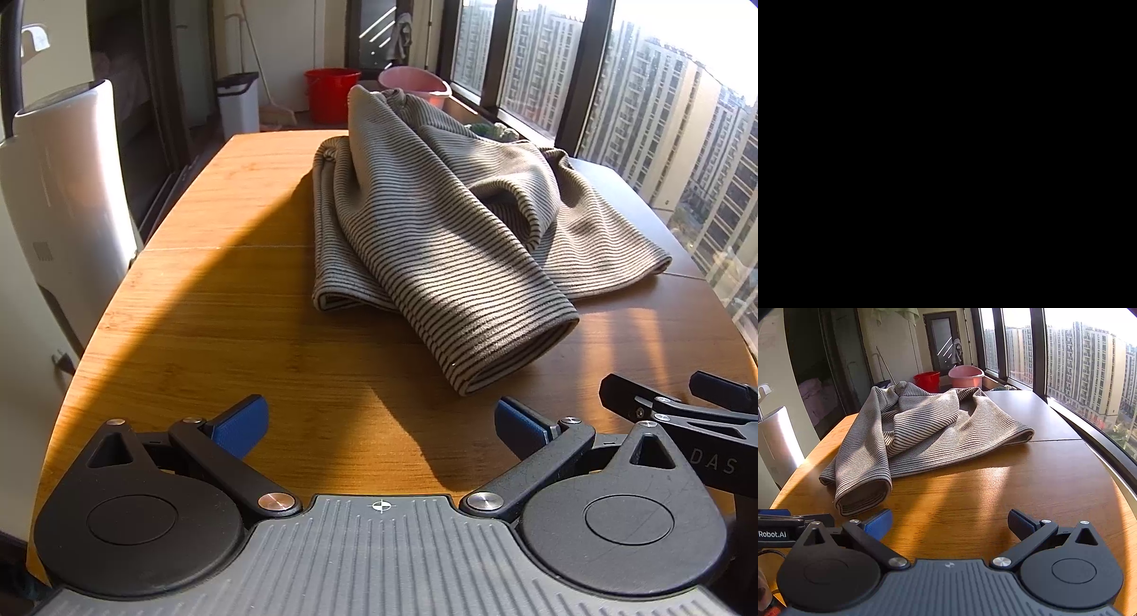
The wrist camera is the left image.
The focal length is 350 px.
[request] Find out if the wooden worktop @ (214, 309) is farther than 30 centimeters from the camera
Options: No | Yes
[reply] No
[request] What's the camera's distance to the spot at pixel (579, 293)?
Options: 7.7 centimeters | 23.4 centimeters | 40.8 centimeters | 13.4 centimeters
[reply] 23.4 centimeters
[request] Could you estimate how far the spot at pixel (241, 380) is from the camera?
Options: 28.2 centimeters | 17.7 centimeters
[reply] 17.7 centimeters
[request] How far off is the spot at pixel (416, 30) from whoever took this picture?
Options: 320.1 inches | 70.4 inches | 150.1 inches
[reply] 70.4 inches
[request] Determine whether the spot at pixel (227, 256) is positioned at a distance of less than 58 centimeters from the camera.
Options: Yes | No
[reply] Yes
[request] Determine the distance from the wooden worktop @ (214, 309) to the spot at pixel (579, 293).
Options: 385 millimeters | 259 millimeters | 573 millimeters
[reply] 259 millimeters
